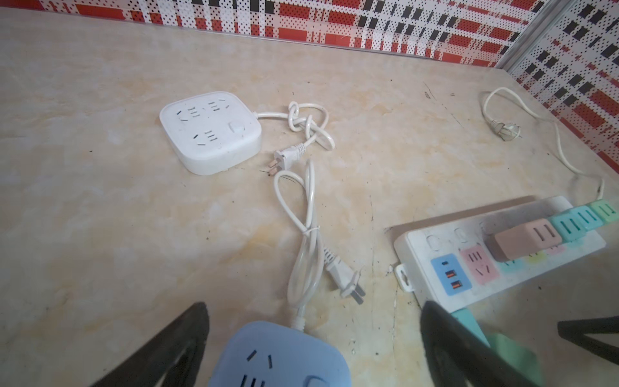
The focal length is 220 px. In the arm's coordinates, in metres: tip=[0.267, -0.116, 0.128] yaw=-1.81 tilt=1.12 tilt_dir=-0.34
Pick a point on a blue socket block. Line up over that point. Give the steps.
Blue socket block: pixel (454, 280)
Spot straight below the gripper: (289, 335)
Offset right in the picture ~ 0.165 m
Offset up in the picture ~ 0.046 m
Picture right, in the arm's axes = (cos(yaw), sin(yaw)) = (cos(-1.81), sin(-1.81)) = (-0.237, -0.972)
Picture up, in the arm's axes = (-sin(yaw), cos(yaw)) = (0.972, -0.237)
Move = offset right * picture right + offset up * picture up = 0.165 * (-0.237, -0.972) + 0.046 * (0.972, -0.237) = (0.006, -0.171) m
Goal = tip + move = (0.267, -0.116) + (0.006, -0.171) = (0.273, -0.287) m
Distance to move = sqrt(0.006**2 + (-0.171)**2) = 0.171 m
Already lined up (within 0.02 m)? 0.171 >= 0.02, so no
